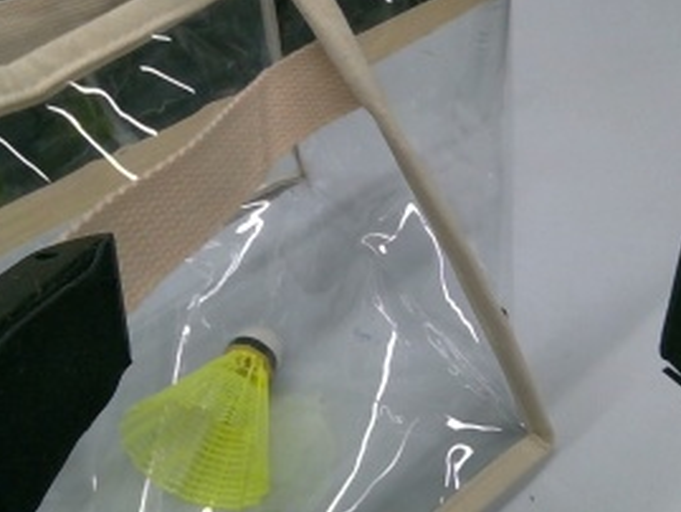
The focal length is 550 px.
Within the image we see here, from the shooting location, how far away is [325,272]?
316 millimetres

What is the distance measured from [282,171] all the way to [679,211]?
9.79 inches

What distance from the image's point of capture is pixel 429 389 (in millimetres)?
256

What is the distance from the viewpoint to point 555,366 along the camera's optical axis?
0.829 ft

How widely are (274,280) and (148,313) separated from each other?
0.07 metres

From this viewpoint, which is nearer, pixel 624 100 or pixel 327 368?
pixel 327 368

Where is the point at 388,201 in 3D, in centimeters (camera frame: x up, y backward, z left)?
(3.5, -34.8, -3.1)

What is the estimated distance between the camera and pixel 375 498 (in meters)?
0.22

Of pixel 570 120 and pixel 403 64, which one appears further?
pixel 403 64

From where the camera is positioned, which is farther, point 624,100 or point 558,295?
point 624,100

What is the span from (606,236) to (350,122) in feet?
0.66

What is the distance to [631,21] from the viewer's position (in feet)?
1.51

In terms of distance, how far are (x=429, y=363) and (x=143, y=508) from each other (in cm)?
14.2

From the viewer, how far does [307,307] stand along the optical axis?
0.30 m

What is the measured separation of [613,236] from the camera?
300 millimetres

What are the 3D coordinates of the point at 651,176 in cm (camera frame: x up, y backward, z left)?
(4.9, -32.8, -19.0)

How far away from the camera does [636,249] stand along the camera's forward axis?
0.955 ft

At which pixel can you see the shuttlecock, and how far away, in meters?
(206, 429), 0.249 meters
